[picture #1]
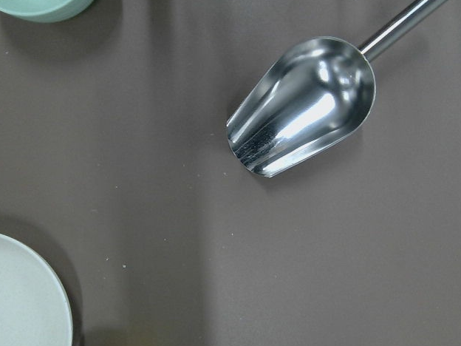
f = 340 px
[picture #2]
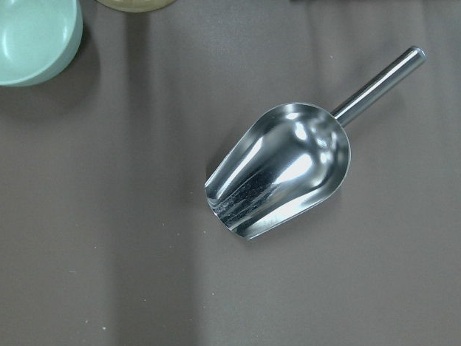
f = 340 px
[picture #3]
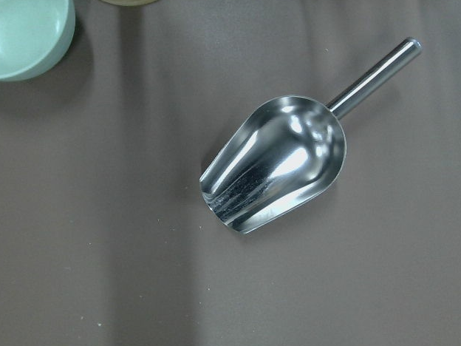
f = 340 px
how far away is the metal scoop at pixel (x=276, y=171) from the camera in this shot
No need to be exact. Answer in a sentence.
From the lens, the metal scoop at pixel (x=276, y=171) is about 33 centimeters away.
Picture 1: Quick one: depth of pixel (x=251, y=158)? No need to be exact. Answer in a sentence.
The depth of pixel (x=251, y=158) is 34 centimeters.
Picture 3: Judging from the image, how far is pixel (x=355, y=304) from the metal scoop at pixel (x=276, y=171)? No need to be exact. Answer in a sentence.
The segment joining pixel (x=355, y=304) and the metal scoop at pixel (x=276, y=171) has a length of 16 centimeters.
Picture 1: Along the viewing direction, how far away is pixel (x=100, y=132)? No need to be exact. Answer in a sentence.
Seen from the camera, pixel (x=100, y=132) lies at a depth of 36 centimeters.
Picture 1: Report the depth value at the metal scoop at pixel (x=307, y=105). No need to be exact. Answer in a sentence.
Looking through the camera, the metal scoop at pixel (x=307, y=105) is about 33 centimeters away.
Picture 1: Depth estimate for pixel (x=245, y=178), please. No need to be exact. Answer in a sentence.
Pixel (x=245, y=178) sits 35 centimeters from the camera.
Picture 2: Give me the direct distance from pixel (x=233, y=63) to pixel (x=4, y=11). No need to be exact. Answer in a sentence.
distance from pixel (x=233, y=63) to pixel (x=4, y=11) is roughly 25 centimeters
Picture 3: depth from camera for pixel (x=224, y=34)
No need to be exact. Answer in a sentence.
From the lens, pixel (x=224, y=34) is about 36 centimeters away.
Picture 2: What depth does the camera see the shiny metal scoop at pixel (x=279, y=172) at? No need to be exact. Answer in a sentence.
The depth of the shiny metal scoop at pixel (x=279, y=172) is 33 centimeters.
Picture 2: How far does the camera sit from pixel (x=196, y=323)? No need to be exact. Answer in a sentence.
Pixel (x=196, y=323) sits 35 centimeters from the camera.
